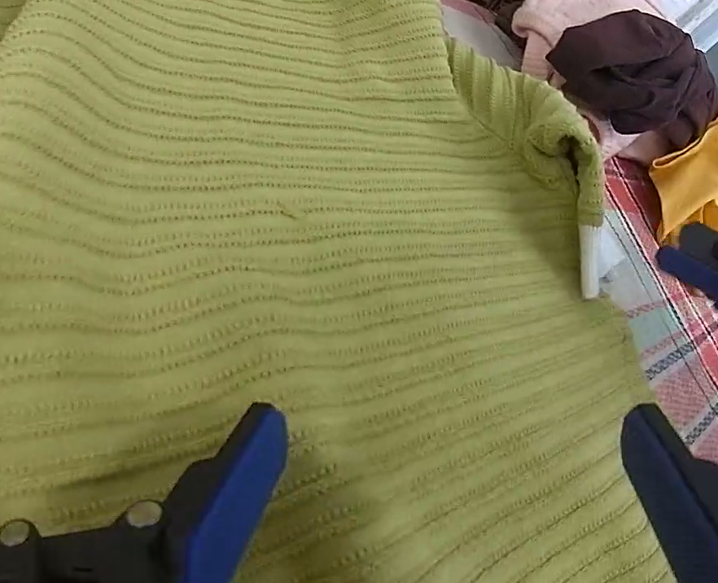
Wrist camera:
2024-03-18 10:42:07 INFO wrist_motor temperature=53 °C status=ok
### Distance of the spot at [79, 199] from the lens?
~136 millimetres

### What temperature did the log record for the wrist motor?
The log recorded a wrist motor temperature of 53 °C.

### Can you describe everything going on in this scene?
A green ribbed knit garment fills most of the view, with dark and blue gripper fingers reaching in at the bottom and right edges. At the upper right there is a pile of other fabrics in pink, dark brown and mustard yellow. A plaid cloth in red, pale green and white lies underneath.

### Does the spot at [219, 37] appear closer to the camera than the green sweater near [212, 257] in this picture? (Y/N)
N

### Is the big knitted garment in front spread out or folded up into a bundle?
Mostly spread out

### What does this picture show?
A robot gripper is positioned over a green knitted garment, with other clothes or fabrics piled nearby on a plaid cloth.

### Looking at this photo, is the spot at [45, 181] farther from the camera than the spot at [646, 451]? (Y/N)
Y

